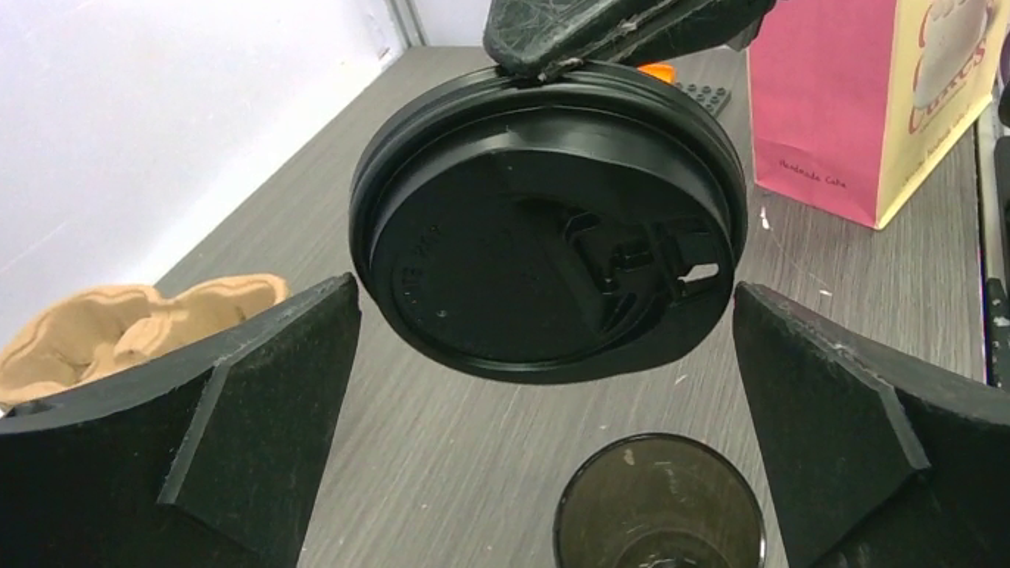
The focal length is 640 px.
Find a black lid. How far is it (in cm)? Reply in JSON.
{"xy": [549, 196], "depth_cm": 11.7}
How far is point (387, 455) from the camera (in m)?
0.43
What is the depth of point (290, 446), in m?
0.11
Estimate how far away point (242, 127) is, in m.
0.73
